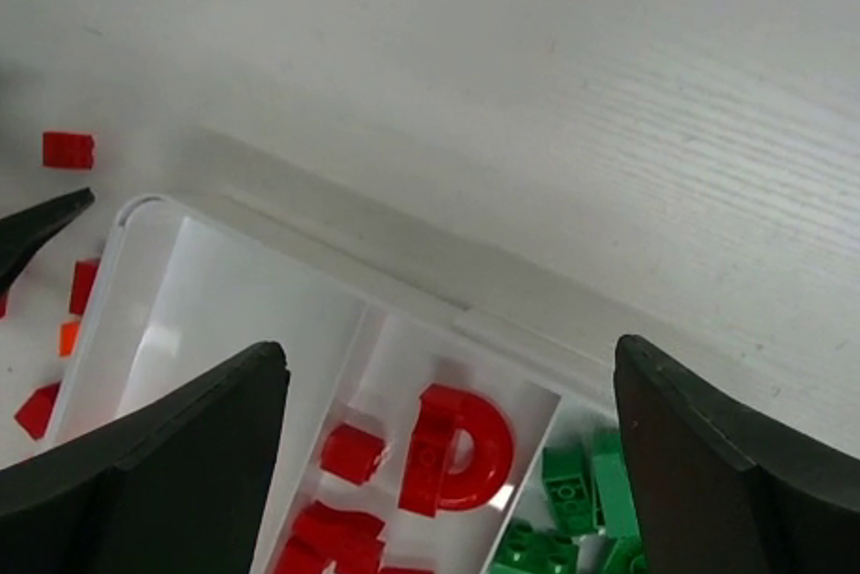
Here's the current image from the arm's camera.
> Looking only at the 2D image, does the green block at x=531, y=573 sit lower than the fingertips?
yes
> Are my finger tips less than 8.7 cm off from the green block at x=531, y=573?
no
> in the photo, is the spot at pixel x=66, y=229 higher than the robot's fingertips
yes
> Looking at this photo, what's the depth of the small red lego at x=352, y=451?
30.2 cm
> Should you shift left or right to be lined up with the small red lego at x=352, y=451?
left
